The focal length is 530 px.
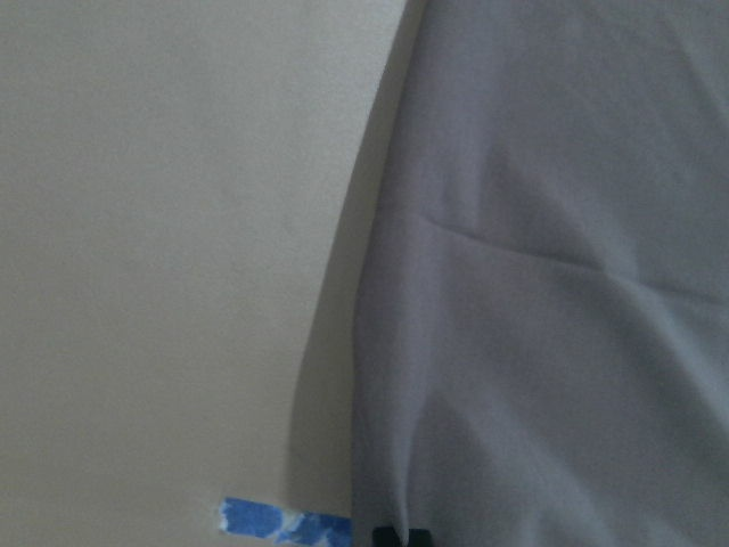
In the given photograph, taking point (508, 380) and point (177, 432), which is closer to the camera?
point (177, 432)

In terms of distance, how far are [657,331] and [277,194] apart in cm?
16.5

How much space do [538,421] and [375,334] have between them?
0.075 meters

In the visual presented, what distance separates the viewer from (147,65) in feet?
0.515

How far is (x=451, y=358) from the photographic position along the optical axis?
188 mm

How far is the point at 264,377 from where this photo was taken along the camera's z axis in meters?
0.165

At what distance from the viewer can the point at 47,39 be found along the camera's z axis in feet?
0.486

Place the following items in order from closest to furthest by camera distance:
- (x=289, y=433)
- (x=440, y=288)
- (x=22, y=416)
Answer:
(x=22, y=416)
(x=289, y=433)
(x=440, y=288)

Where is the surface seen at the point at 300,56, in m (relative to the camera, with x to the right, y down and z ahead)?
(-0.021, -0.072, 0.172)

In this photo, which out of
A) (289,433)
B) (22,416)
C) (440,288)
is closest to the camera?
(22,416)

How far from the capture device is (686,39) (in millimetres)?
231

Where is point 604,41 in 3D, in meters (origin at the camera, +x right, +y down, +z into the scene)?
(0.098, -0.096, 0.216)

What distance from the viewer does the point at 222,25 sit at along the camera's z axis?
164 mm

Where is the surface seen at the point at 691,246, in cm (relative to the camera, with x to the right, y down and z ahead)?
(14.1, -1.3, 22.8)

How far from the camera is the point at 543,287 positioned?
0.201 m

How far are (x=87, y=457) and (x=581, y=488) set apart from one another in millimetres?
172

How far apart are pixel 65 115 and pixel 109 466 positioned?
0.100m

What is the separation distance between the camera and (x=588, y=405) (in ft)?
0.676

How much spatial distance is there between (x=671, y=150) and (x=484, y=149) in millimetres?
93

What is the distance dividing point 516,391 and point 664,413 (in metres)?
0.074

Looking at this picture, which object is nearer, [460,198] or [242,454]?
[242,454]

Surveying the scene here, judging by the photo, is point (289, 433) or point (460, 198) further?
point (460, 198)

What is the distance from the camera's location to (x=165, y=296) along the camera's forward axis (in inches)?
6.16
